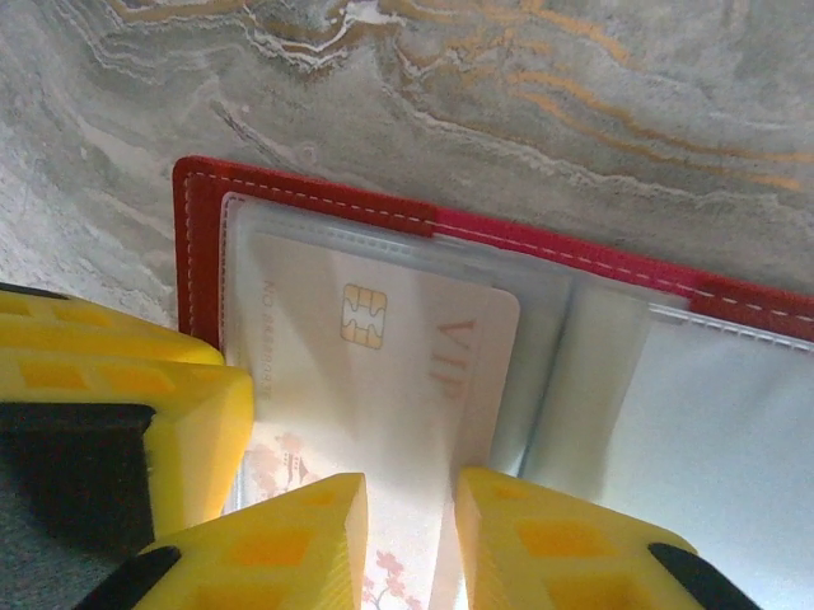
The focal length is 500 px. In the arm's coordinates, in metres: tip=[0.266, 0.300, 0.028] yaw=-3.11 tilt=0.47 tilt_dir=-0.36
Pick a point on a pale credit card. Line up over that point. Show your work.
Pale credit card: at (383, 369)
Where the gripper would land: (424, 479)
Error right in the picture ~ -0.007 m
Error up in the picture ~ 0.022 m
Picture right, in the arm's axes = (cos(yaw), sin(yaw)) = (cos(-3.11), sin(-3.11)) = (-1.000, -0.032)
Picture up, in the arm's axes = (-sin(yaw), cos(yaw)) = (0.032, -1.000)
Move = error right * picture right + error up * picture up = -0.007 * (-1.000, -0.032) + 0.022 * (0.032, -1.000) = (0.008, -0.022) m
New position = tip + move = (0.266, 0.300) + (0.008, -0.022) = (0.274, 0.278) m
Distance to move = sqrt(0.008**2 + (-0.022)**2) = 0.023 m
Lined up before the move (within 0.02 m)? 0.023 >= 0.02, so no
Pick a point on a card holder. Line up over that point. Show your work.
Card holder: at (197, 243)
Where the gripper would land: (424, 479)
Error right in the picture ~ -0.054 m
Error up in the picture ~ 0.045 m
Picture right, in the arm's axes = (cos(yaw), sin(yaw)) = (cos(-3.11), sin(-3.11)) = (-1.000, -0.032)
Picture up, in the arm's axes = (-sin(yaw), cos(yaw)) = (0.032, -1.000)
Move = error right * picture right + error up * picture up = -0.054 * (-1.000, -0.032) + 0.045 * (0.032, -1.000) = (0.055, -0.043) m
New position = tip + move = (0.266, 0.300) + (0.055, -0.043) = (0.321, 0.257) m
Distance to move = sqrt(0.055**2 + (-0.043)**2) = 0.070 m
Lined up before the move (within 0.02 m)? 0.070 >= 0.02, so no
